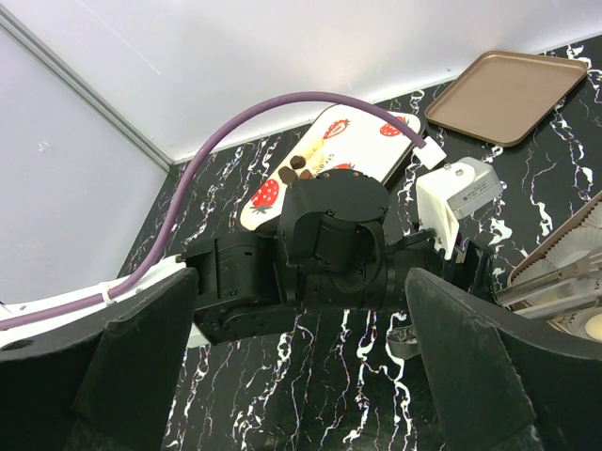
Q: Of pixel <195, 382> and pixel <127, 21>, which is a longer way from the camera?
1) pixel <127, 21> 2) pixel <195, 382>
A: 1
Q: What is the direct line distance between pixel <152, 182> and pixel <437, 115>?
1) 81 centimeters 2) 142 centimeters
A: 1
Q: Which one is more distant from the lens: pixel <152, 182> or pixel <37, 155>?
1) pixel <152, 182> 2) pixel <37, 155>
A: 1
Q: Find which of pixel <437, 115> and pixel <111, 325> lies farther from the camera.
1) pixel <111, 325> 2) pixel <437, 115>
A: 2
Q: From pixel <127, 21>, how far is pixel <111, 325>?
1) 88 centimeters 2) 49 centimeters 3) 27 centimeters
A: 1
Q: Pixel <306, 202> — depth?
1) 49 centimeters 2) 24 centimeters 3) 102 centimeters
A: 2
